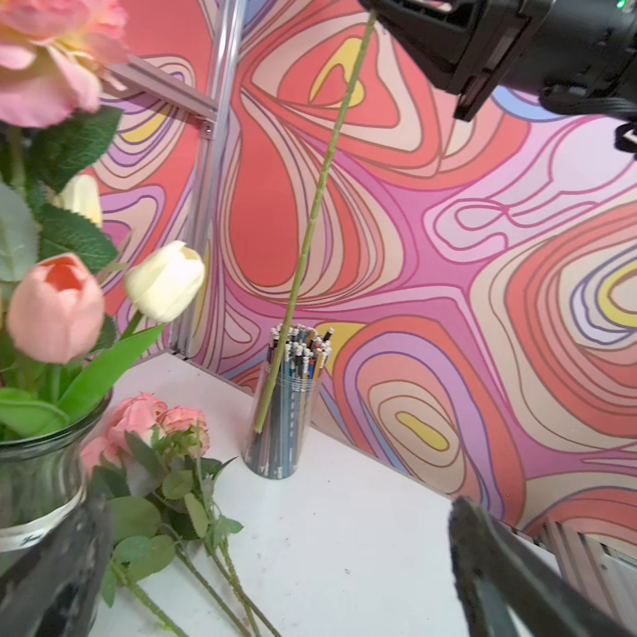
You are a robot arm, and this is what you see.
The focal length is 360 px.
**Question:** How far left or right of the fingertips is the ruffled bloom at (26, 54)? (in cm) Reply in plain English.
**Answer:** To be in line with the ruffled bloom at (26, 54), the fingertips should slide 7.8 centimeters left.

**Question:** what is distance of the vase at (19, 485) to the camera
(in cm) Reply in plain English.
**Answer:** Relative to the camera, the vase at (19, 485) sits at a depth of 19.9 centimeters.

**Question:** How much lateral travel brings the tool tip in line with the stem at (270, 388)? (in cm) Reply in plain English.
**Answer:** The sideways correction needed to align the end effector with the stem at (270, 388) is 0.5 centimeters left.

**Question:** With 40 centimeters more along my pointing direction, would I still be short of the stem at (270, 388)?
**Answer:** nope

**Question:** left or right for the vase at (19, 485)
Reply in plain English.
**Answer:** In the photo, the vase at (19, 485) is found to the left of the gripper.

